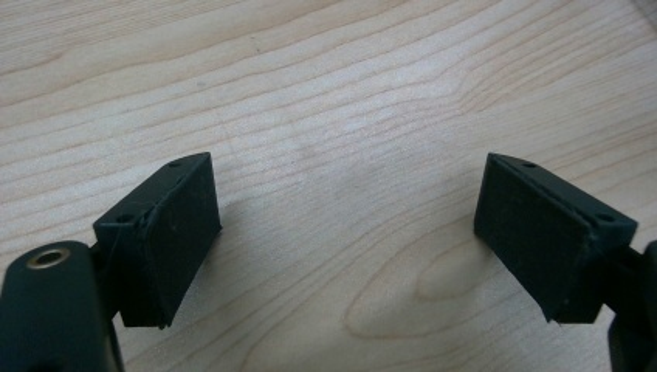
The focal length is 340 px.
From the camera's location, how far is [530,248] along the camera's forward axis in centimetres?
6.7

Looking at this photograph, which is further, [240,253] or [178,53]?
[178,53]

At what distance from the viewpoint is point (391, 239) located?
100 mm

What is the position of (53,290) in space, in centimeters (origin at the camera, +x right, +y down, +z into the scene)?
(-3.9, 1.5, 4.7)

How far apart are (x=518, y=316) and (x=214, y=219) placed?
0.09 metres

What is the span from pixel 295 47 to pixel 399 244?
83 mm

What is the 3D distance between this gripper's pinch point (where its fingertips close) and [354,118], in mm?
21

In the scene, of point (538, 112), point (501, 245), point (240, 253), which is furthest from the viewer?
point (538, 112)

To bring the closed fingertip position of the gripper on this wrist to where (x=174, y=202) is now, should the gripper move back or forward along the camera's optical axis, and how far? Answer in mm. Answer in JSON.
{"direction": "back", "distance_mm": 42}

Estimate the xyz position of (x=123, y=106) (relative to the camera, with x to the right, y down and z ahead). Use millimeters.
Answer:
(-72, -28, 117)

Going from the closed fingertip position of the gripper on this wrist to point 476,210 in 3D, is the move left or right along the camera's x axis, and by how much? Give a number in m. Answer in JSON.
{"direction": "right", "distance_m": 0.041}

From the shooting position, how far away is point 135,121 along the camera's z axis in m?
0.11

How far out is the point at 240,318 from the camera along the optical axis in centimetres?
9.1

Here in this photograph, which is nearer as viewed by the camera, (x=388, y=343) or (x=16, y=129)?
(x=388, y=343)

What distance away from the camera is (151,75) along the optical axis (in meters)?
0.12

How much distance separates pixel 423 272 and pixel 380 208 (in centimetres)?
2.2

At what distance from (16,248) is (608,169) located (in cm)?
18.6

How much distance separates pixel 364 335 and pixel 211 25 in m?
0.12

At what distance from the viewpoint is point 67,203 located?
0.10 meters

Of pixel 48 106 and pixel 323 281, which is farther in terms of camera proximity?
pixel 48 106

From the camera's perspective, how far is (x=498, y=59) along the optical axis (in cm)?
12.9

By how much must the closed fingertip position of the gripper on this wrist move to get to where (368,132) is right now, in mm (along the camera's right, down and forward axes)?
(9, -14, 7)

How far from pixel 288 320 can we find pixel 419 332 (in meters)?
0.04

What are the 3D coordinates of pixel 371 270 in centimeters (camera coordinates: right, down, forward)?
(1.2, 2.4, 9.7)

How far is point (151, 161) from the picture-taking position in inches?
4.27

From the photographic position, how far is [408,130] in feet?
0.38

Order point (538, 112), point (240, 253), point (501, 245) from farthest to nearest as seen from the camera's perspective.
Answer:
1. point (538, 112)
2. point (240, 253)
3. point (501, 245)
